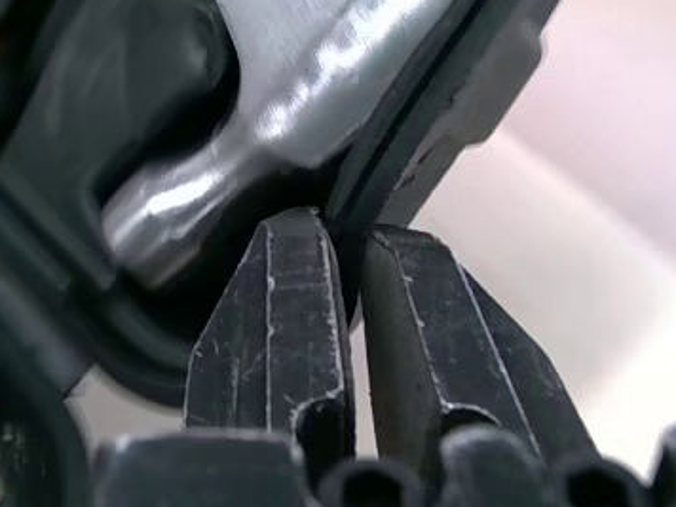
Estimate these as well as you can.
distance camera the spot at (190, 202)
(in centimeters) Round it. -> 13
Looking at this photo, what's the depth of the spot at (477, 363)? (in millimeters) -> 71
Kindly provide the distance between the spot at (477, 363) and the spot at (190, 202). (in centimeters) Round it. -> 7
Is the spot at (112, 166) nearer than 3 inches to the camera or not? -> no
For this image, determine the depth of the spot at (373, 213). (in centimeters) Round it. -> 11
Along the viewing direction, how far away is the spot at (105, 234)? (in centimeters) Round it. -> 14
